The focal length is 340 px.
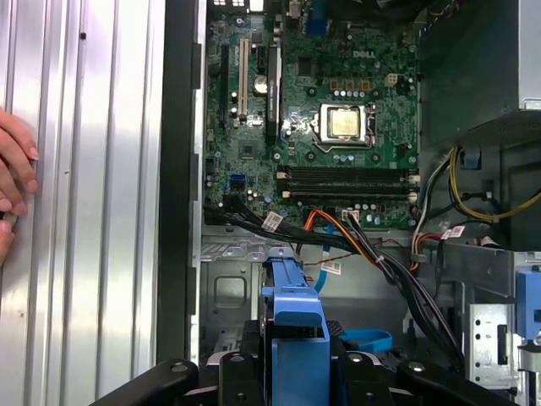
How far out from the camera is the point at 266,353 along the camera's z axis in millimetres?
126

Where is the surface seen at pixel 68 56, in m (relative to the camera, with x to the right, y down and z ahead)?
(-0.243, -0.184, 0.401)

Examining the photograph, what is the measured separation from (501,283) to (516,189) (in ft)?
0.595

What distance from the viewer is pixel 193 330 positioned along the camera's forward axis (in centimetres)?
22.7

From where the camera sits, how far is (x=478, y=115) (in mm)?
298

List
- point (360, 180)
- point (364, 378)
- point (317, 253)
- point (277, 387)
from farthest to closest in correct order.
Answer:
1. point (360, 180)
2. point (317, 253)
3. point (277, 387)
4. point (364, 378)

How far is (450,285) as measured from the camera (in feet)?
1.046

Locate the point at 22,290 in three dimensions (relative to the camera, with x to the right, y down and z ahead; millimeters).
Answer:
(-289, 97, 388)

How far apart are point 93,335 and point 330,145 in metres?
0.355

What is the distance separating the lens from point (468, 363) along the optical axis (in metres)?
0.240

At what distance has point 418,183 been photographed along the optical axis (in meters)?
0.387

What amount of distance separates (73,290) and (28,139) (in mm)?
184

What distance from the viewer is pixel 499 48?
0.274 metres

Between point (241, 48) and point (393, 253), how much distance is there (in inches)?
11.68

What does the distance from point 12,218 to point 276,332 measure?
39.6 cm

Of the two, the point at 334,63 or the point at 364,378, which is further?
the point at 334,63

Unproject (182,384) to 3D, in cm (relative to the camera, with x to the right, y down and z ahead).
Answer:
(-2.6, 5.2, 9.8)

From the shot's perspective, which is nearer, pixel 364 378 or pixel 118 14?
pixel 364 378

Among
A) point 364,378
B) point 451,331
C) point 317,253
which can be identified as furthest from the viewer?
point 317,253

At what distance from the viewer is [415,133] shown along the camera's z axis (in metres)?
0.394

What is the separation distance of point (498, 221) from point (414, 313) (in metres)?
0.148

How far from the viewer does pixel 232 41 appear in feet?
1.275

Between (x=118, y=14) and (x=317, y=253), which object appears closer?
(x=317, y=253)
